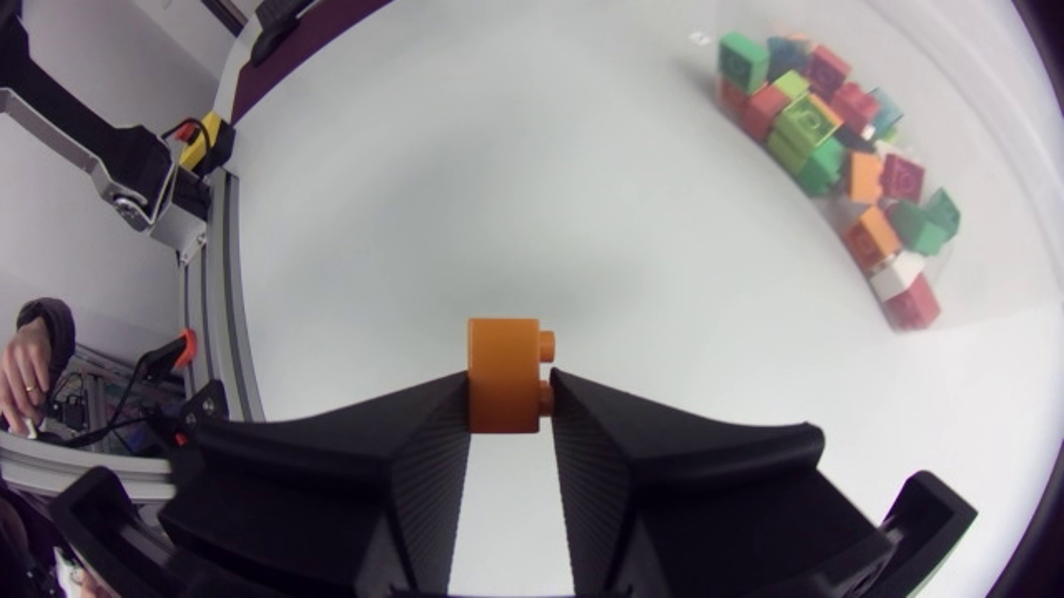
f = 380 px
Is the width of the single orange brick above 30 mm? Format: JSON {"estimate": false}
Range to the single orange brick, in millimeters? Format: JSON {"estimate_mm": 98}
